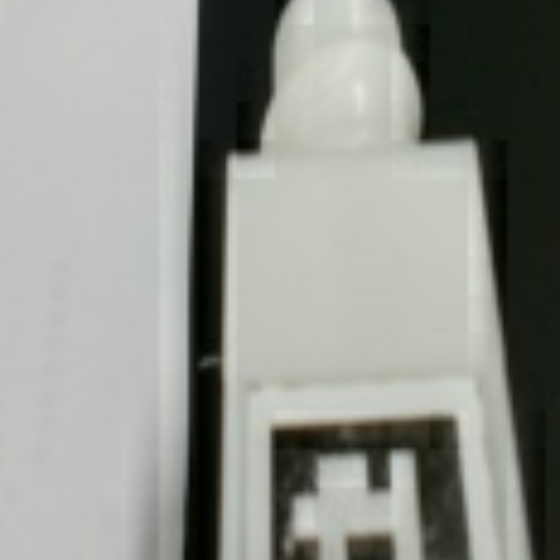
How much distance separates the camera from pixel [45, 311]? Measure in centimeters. Approximately 13.2 centimeters.
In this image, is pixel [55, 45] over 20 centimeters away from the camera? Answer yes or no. no
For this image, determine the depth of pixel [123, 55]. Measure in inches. Roughly 6.1 inches.
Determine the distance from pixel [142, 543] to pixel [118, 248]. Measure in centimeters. About 3.4 centimeters.
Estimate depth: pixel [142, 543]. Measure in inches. I'd estimate 4.4 inches.
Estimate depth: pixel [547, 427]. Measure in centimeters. It's 11.0 centimeters away.
